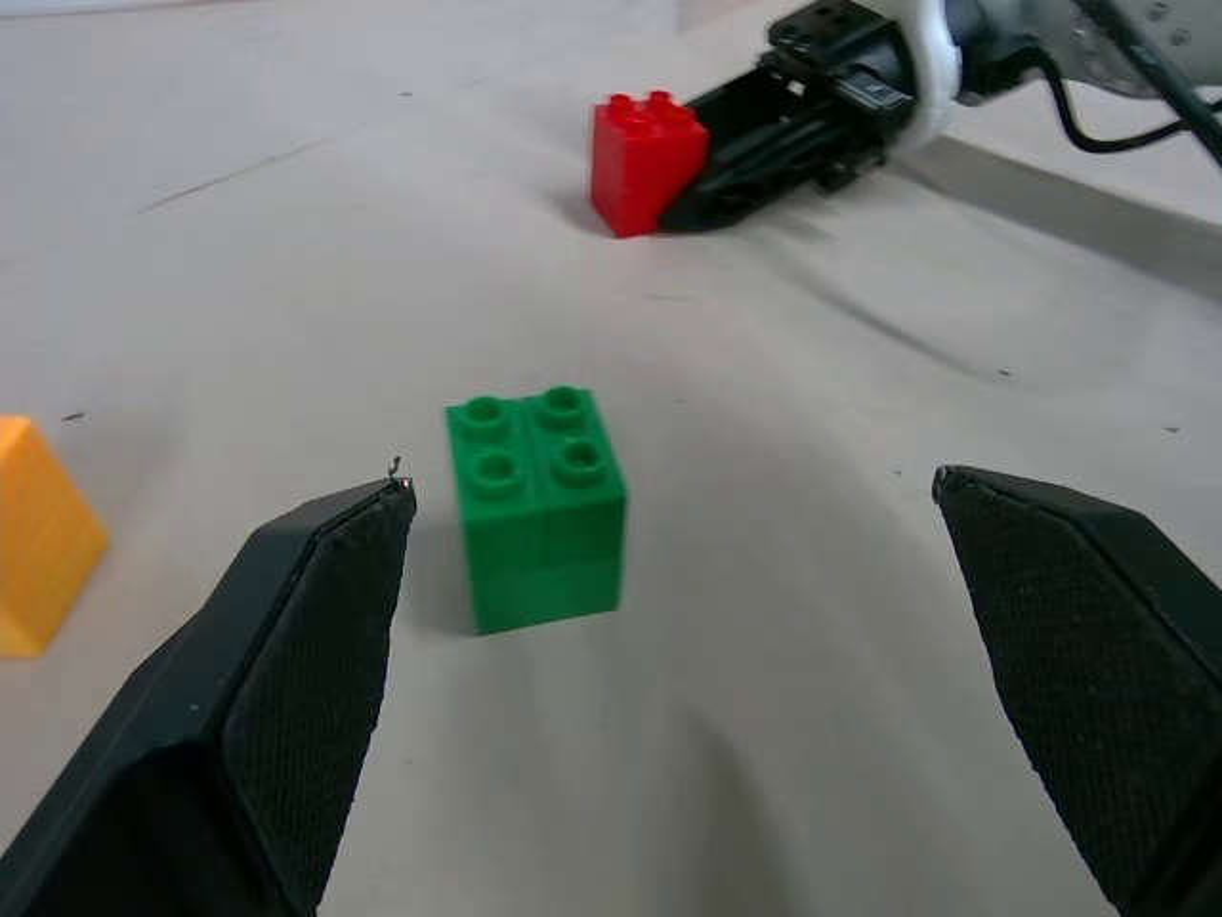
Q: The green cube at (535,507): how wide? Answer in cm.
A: ~3.0 cm
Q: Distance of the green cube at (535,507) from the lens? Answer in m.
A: ~0.135 m
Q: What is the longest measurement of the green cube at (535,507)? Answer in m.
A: ~0.047 m
